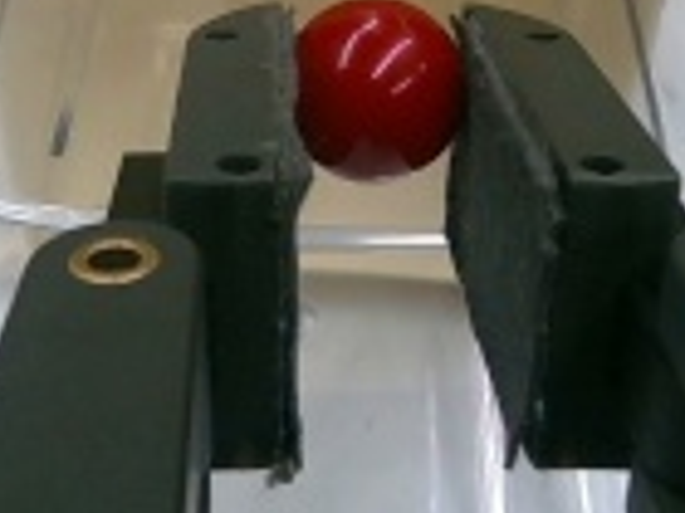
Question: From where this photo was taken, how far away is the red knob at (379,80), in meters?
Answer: approximately 0.107m

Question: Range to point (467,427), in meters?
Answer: approximately 0.242m

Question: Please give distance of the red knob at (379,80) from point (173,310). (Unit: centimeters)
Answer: approximately 4.5cm

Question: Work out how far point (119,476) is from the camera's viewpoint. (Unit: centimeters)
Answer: approximately 5.8cm

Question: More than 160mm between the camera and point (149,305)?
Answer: no

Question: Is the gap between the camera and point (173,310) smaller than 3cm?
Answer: no

